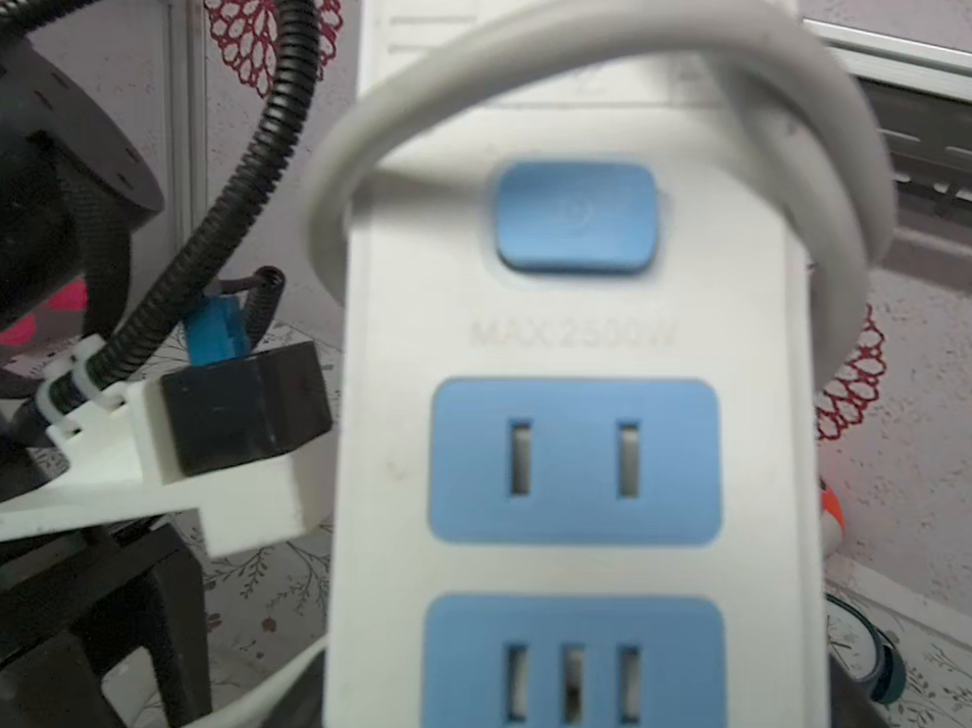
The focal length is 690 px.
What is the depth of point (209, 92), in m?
0.841
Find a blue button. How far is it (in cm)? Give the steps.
Position in the image: (572, 207)
Edge pixels: (494, 214), (656, 218)
Size in the image = √((656 - 494)² + (218 - 214)²) = 162 px
Physical size ≈ 1.8 cm
Depth = focal length × physical size / size in the image = 690 × 1.8 / 162 = 7.7 cm
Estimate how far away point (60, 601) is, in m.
0.176
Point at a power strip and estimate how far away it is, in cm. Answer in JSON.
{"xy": [578, 658], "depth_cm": 7.1}
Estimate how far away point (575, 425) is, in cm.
7.4
